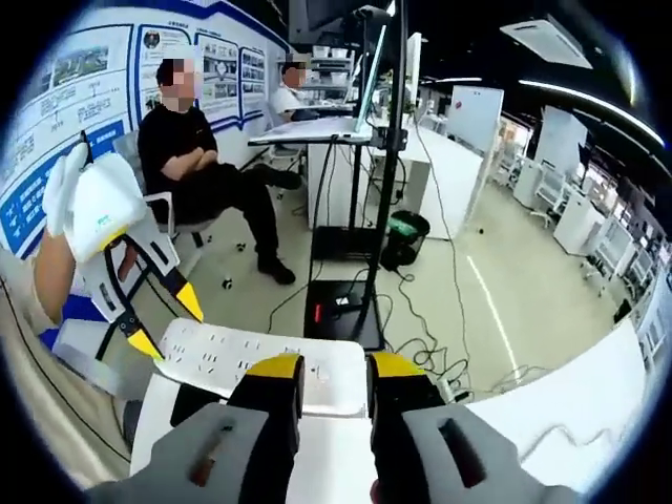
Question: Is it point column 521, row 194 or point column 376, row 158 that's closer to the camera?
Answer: Point column 376, row 158

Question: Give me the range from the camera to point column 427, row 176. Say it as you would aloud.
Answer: Four feet

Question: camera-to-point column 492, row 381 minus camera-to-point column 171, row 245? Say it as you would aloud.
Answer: Two feet

